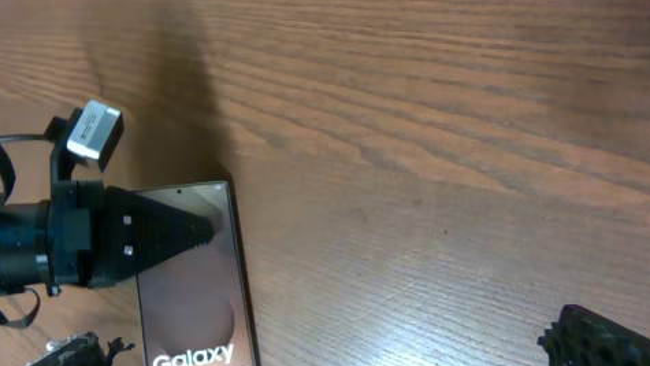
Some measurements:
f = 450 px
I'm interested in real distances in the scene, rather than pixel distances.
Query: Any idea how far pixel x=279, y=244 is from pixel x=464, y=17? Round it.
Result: 20 cm
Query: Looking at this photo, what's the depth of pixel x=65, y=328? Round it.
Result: 45 cm
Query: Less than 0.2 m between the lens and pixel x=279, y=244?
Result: no
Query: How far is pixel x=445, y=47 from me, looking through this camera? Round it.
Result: 29 cm
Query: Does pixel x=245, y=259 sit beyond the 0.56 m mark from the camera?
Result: no
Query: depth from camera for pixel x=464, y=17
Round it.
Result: 29 cm
